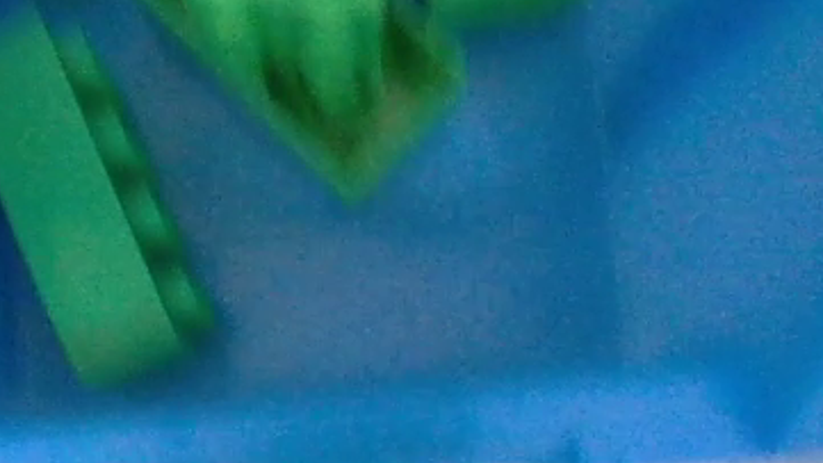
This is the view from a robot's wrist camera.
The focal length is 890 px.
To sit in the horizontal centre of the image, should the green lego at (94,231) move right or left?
Right.
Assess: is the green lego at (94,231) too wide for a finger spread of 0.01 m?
Yes.
